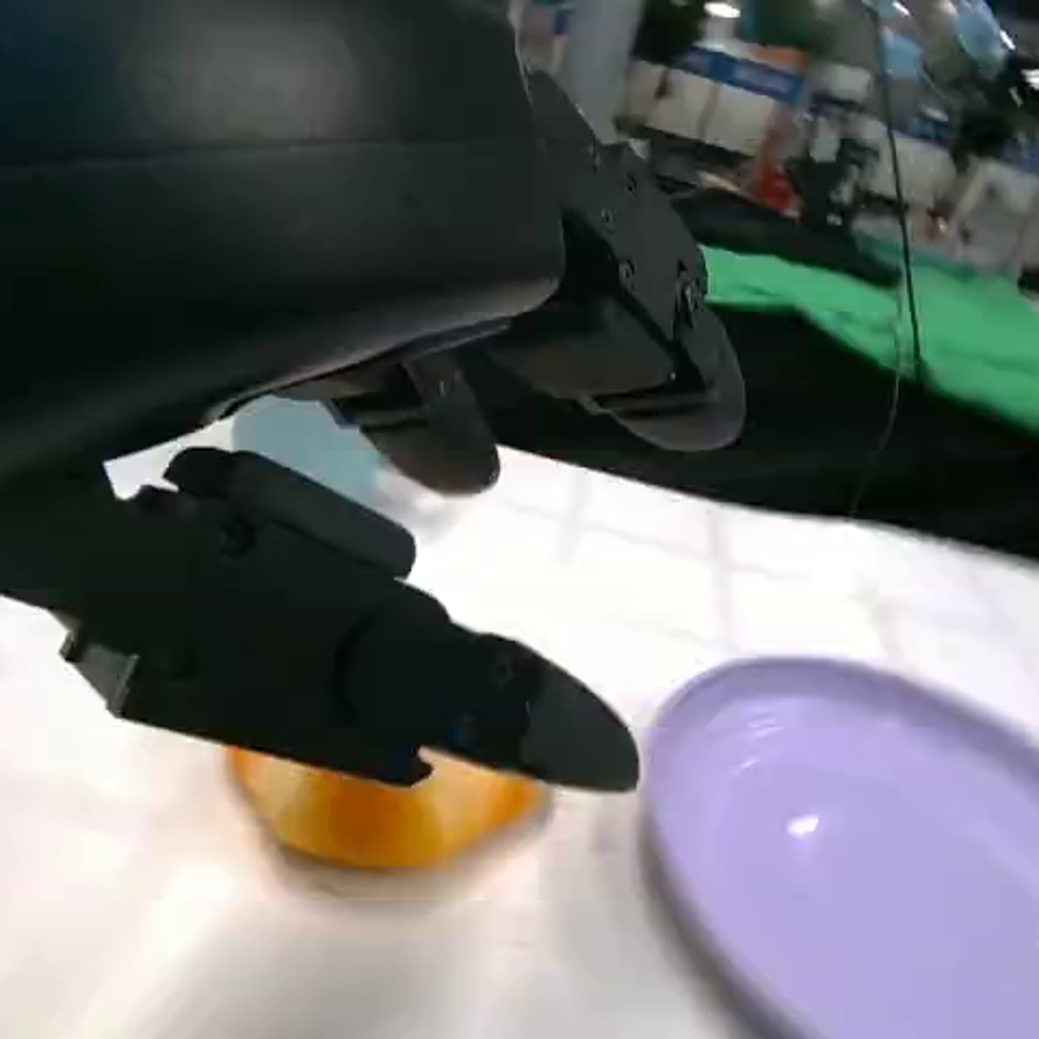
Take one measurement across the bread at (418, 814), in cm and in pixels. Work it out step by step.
True size ≈ 8.7 cm
Opposite edges: (247, 807), (530, 819)
Apparent size = √((530 - 247)² + (819 - 807)²) = 283 px
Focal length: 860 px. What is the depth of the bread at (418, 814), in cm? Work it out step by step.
Distance = focal length · true size / apparent size = 860 · 8.7 / 283 = 26.4 cm
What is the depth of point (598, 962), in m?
0.237
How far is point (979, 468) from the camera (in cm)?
72.4
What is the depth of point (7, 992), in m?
0.193
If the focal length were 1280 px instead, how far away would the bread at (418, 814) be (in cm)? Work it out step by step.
Distance = focal length · true size / apparent size = 1280 · 8.7 / 283 = 39.3 cm
